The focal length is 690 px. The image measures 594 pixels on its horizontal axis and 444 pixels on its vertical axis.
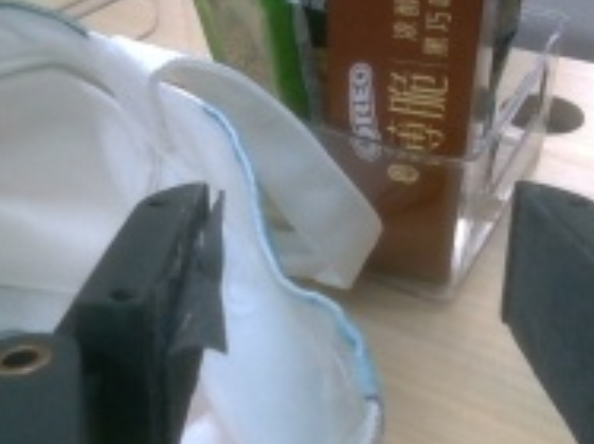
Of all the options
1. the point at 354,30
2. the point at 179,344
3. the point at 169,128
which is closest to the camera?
the point at 179,344

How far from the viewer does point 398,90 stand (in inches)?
9.83

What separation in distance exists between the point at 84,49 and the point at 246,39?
0.314 ft

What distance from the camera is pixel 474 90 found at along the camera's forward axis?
0.24 m

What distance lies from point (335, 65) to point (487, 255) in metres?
0.13

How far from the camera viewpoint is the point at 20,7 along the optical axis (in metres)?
0.21

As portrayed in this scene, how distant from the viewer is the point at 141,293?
0.07 meters

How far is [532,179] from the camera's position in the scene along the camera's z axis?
0.37 m

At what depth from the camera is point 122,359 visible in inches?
2.72

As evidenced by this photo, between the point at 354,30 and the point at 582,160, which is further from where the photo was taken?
the point at 582,160

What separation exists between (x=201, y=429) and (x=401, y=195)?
117 millimetres

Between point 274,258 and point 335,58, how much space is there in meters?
0.13

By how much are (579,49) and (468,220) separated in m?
1.72

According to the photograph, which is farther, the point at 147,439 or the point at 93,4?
the point at 93,4

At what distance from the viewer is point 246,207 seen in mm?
153

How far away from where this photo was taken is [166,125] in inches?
7.24

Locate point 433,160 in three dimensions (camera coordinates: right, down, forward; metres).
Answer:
(0.051, -0.023, 0.258)

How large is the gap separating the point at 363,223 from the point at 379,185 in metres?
0.05

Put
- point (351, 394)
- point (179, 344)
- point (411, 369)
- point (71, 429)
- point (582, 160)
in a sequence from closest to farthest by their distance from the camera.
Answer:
point (71, 429)
point (179, 344)
point (351, 394)
point (411, 369)
point (582, 160)

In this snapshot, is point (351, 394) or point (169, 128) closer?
point (351, 394)

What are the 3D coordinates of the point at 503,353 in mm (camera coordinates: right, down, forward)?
(83, 53, 281)

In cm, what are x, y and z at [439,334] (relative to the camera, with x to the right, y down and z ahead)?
(6.0, 4.7, 29.1)

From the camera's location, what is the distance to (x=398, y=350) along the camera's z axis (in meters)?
0.29
